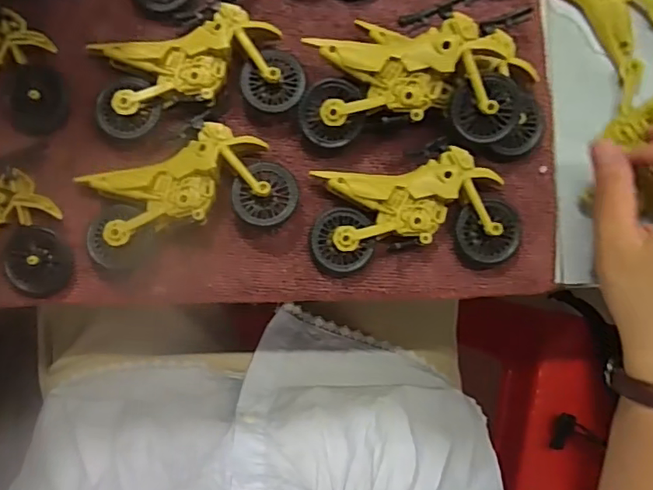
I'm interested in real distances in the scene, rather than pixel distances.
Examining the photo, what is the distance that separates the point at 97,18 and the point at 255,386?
0.943ft

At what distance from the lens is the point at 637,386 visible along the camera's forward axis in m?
0.309

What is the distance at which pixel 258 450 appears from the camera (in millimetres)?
387

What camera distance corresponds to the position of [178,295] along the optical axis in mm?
303

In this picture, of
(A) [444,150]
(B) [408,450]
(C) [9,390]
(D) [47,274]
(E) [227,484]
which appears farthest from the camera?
(C) [9,390]

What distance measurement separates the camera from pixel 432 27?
0.303m

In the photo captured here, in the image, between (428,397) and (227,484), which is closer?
(227,484)

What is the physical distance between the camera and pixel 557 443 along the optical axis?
0.617 m

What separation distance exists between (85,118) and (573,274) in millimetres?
303

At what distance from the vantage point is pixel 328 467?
0.389 metres

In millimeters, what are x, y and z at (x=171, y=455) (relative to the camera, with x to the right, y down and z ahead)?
(-113, 153, 370)

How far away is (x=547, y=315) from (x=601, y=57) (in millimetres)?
332

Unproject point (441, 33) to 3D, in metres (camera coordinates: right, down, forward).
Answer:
(0.058, -0.110, 0.301)

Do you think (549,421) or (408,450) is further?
(549,421)

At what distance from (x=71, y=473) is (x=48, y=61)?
0.970ft

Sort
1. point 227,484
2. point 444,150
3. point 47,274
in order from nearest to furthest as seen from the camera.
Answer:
point 47,274
point 444,150
point 227,484

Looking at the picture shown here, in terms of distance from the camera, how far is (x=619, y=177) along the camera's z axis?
316 mm

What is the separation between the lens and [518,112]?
1.029 feet

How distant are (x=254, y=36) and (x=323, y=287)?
0.147 metres

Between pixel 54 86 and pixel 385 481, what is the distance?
349 mm

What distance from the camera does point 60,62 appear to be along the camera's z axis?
29.9 cm

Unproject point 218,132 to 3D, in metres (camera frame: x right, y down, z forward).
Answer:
(-0.061, -0.062, 0.299)

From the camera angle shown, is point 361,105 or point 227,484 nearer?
point 361,105
